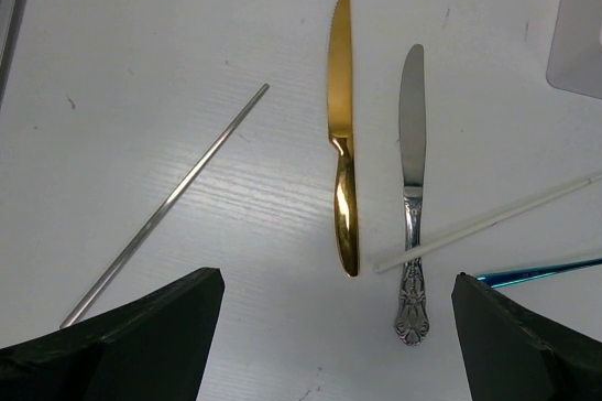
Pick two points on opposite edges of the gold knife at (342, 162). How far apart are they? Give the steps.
Physical size: about 20.4 cm
Opposite edges: (337, 3), (346, 273)
Size in the image = sqrt((346 - 337)^2 + (273 - 3)^2) = 270 px
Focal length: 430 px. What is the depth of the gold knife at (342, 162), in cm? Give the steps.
Distance = focal length * physical size / size in the image = 430 * 20.4 / 270 = 32.5 cm
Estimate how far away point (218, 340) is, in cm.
32.3
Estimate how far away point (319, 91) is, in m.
0.326
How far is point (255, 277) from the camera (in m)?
0.324
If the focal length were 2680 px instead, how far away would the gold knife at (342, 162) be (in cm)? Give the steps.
Distance = focal length * physical size / size in the image = 2680 * 20.4 / 270 = 202.5 cm
